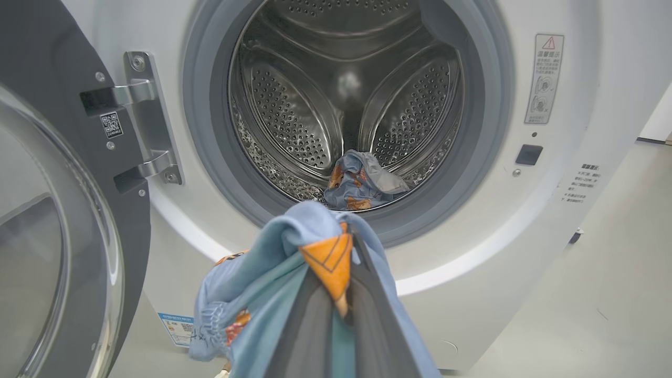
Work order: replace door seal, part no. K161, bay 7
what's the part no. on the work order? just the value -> K161
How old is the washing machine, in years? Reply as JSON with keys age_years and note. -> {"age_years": null, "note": "can't tell the machine's age from the photo"}
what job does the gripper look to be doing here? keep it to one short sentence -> It seems to be moving clothes into or out of a washing machine.
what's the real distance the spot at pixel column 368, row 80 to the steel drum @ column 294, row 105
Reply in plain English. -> A string stretched from the spot at pixel column 368, row 80 to the steel drum @ column 294, row 105 would measure 17.4 cm.
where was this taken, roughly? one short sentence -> Indoors, right in front of a white front-loading machine on a pale floor.
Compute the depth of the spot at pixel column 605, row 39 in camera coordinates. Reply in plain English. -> The spot at pixel column 605, row 39 appears at a camera distance of 19.8 cm.
